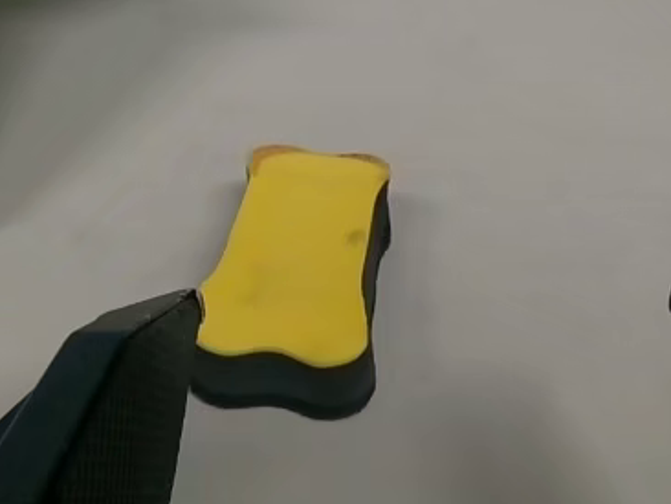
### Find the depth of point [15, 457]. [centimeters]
Close to 6.2 cm.

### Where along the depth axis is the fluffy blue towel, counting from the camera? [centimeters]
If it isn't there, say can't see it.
can't see it

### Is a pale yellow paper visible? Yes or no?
No.

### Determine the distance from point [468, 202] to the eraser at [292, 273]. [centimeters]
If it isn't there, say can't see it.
Looks like 7.1 cm.

